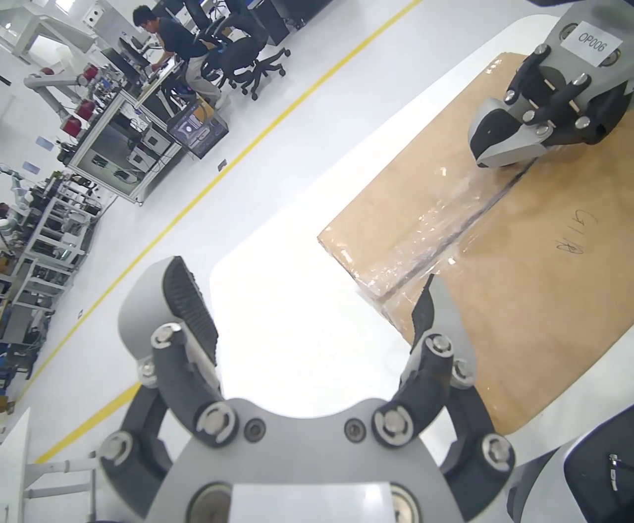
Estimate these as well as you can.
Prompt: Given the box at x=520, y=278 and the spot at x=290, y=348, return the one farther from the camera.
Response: the spot at x=290, y=348

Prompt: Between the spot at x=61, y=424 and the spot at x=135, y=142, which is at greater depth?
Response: the spot at x=135, y=142

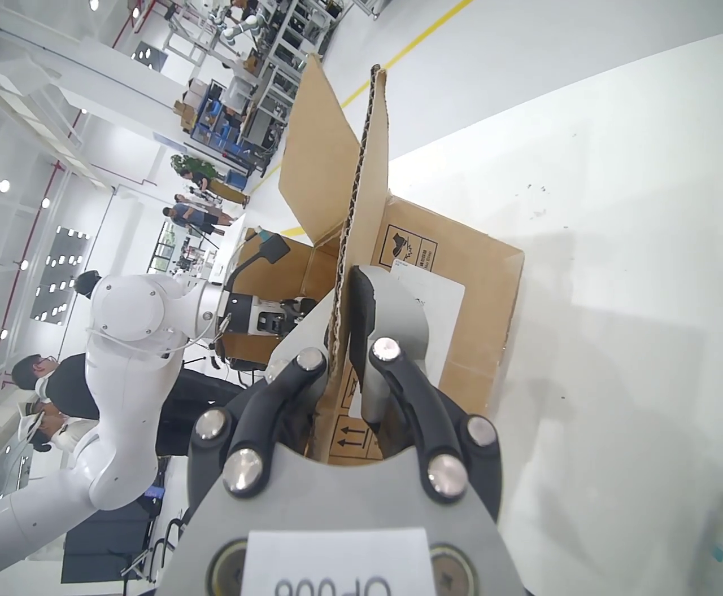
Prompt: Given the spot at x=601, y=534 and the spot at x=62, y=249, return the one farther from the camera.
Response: the spot at x=62, y=249

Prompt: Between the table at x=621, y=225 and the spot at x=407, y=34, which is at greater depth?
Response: the spot at x=407, y=34

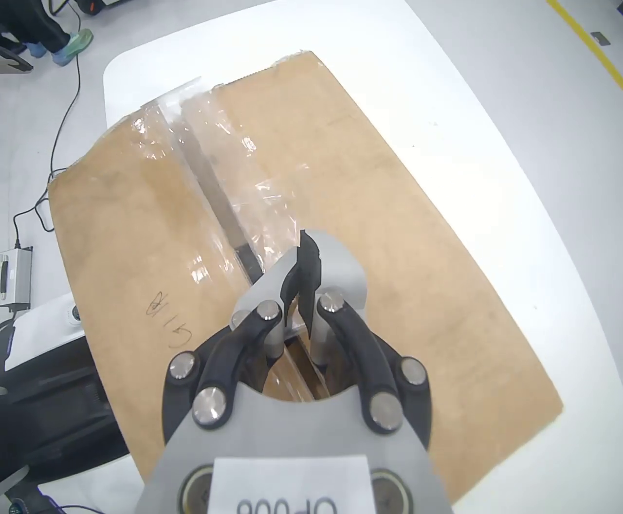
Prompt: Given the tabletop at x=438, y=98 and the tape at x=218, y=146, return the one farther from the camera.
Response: the tabletop

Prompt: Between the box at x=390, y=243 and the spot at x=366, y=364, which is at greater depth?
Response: the box at x=390, y=243

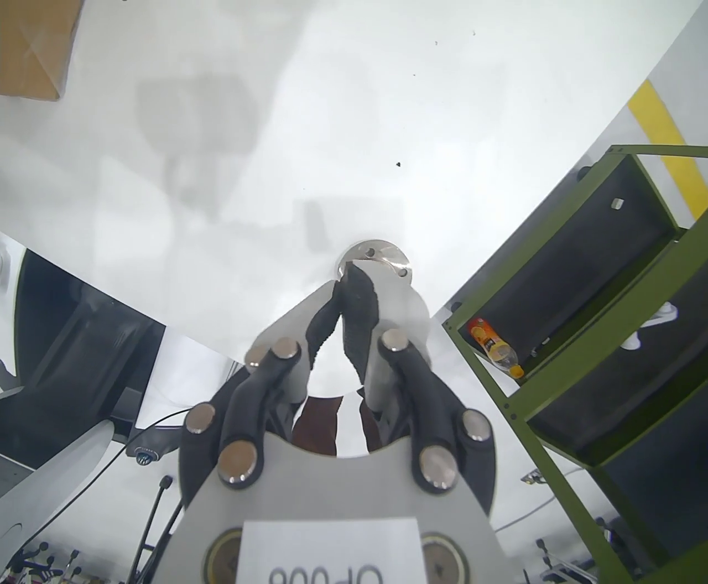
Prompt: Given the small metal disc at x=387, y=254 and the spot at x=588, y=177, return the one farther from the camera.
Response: the spot at x=588, y=177

